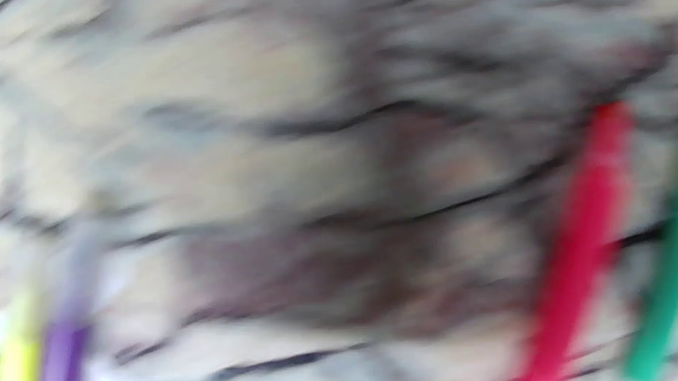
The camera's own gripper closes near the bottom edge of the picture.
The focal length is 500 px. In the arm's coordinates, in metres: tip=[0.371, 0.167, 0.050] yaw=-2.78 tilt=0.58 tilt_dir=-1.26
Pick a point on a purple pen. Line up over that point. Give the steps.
Purple pen: at (74, 283)
Going straight down, the gripper lands at: (349, 316)
Offset right in the image ≈ -0.092 m
Offset up in the image ≈ 0.006 m
Image right, in the arm's axes = (cos(yaw), sin(yaw)) = (cos(-2.78), sin(-2.78)) = (-0.935, -0.354)
Image up, in the arm's axes = (-sin(yaw), cos(yaw)) = (0.354, -0.935)
Move = offset right × image right + offset up × image up = -0.092 × (-0.935, -0.354) + 0.006 × (0.354, -0.935) = (0.088, 0.027) m
New position = tip + move = (0.371, 0.167) + (0.088, 0.027) = (0.459, 0.194) m
Length of the move = √(0.088² + 0.027²) = 0.092 m
Lined up before moving (within 0.02 m)? 0.092 ≥ 0.02, so no
